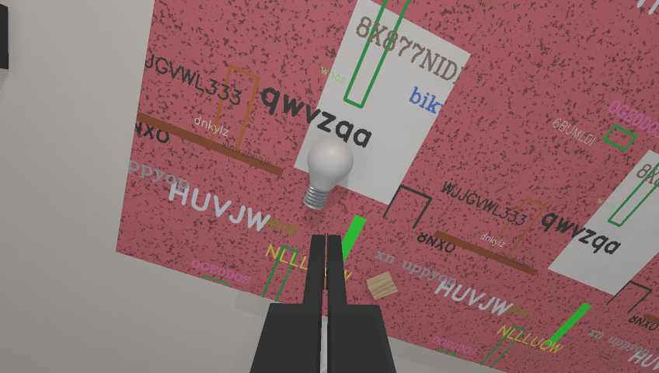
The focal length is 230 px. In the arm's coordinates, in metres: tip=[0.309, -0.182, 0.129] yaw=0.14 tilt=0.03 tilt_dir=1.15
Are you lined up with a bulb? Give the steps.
Bulb: at (326, 169)
Spot straight below the gripper: (325, 183)
Gap right in the image ≈ 0.002 m
Gap up in the image ≈ 0.018 m
Image right, in the arm's axes = (cos(yaw), sin(yaw)) = (cos(0.14), sin(0.14)) = (0.990, 0.140)
Image up, in the arm's axes = (-sin(yaw), cos(yaw)) = (-0.140, 0.990)
Move = gap right × image right + gap up × image up = 0.002 × (0.990, 0.140) + 0.018 × (-0.140, 0.990) = (-0.001, 0.018) m
Goal = tip + move = (0.309, -0.182) + (-0.001, 0.018) = (0.308, -0.164) m
Length of the move = √((-0.001)² + 0.018²) = 0.018 m
Lined up (within 0.02 m)? 0.018 < 0.02, so yes
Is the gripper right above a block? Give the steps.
Block: at (381, 285)
Spot straight below the gripper: (325, 183)
Gap right in the image ≈ 0.082 m
Gap up in the image ≈ -0.160 m
Image right, in the arm's axes = (cos(yaw), sin(yaw)) = (cos(0.14), sin(0.14)) = (0.990, 0.140)
Image up, in the arm's axes = (-sin(yaw), cos(yaw)) = (-0.140, 0.990)
Move = gap right × image right + gap up × image up = 0.082 × (0.990, 0.140) + (-0.160) × (-0.140, 0.990) = (0.104, -0.147) m
Goal = tip + move = (0.309, -0.182) + (0.104, -0.147) = (0.413, -0.329) m
Length of the move = √(0.104² + (-0.147)²) = 0.180 m
Lined up (within 0.02 m)? 0.180 ≥ 0.02, so no
